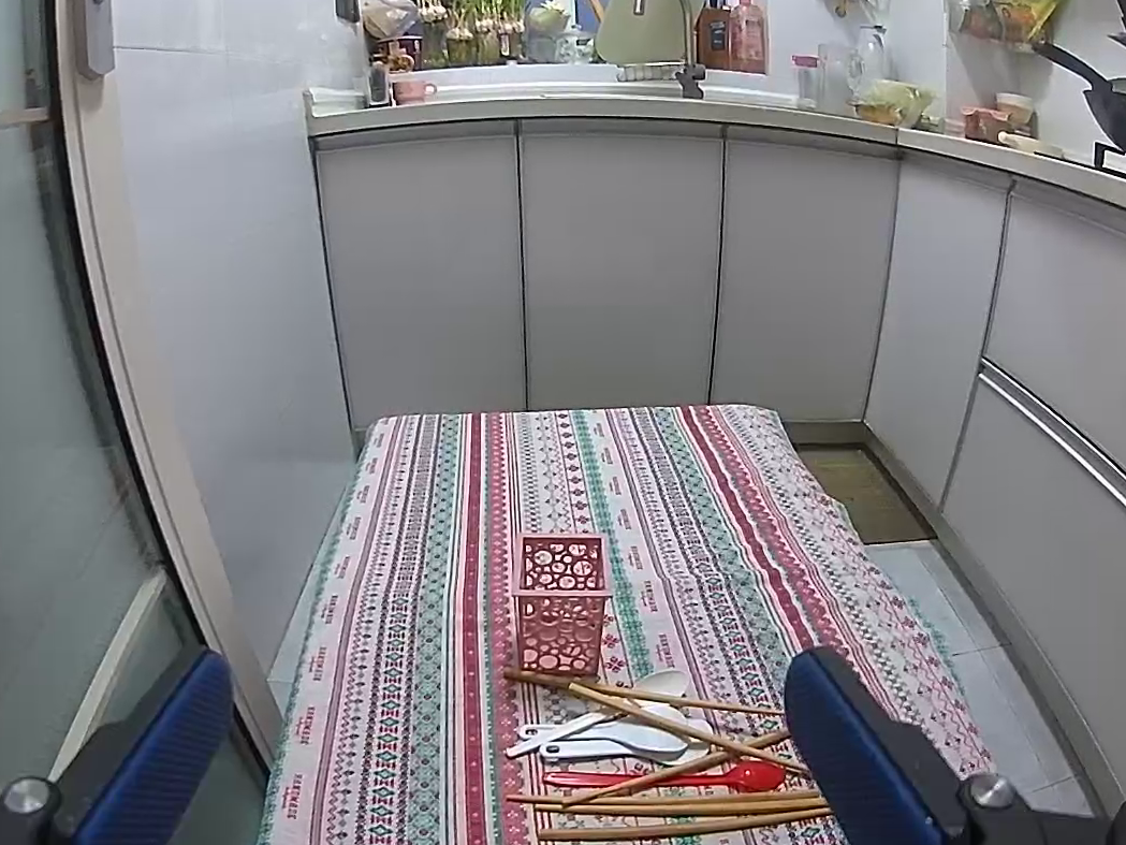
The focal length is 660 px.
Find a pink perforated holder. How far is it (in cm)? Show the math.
Pixel: (561, 571)
Edges: (560, 535), (560, 674)
Size in the image = 674 − 535 = 139 px
True size ≈ 11.0 cm
Distance = focal length × true size ÷ size in the image = 660 × 11.0 ÷ 139 = 52.2 cm
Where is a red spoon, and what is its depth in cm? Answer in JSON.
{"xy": [751, 775], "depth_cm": 40.4}
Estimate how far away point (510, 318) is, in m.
1.286
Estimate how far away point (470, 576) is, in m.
0.609
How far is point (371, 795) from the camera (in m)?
0.403
